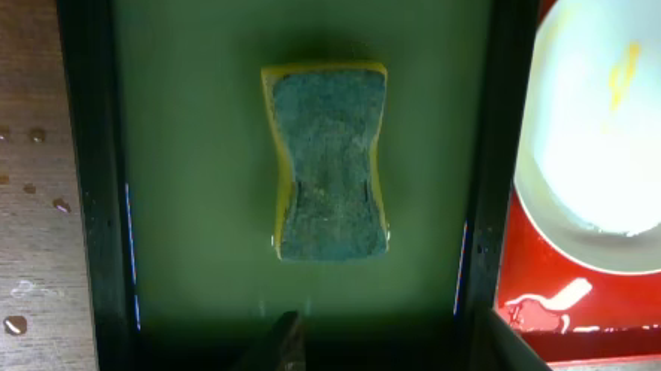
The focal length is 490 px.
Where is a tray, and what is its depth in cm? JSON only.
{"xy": [588, 315], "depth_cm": 30.9}
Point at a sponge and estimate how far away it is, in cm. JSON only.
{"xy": [323, 96], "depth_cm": 21.1}
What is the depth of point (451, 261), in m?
0.275
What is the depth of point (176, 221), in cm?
24.0
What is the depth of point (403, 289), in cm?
27.6
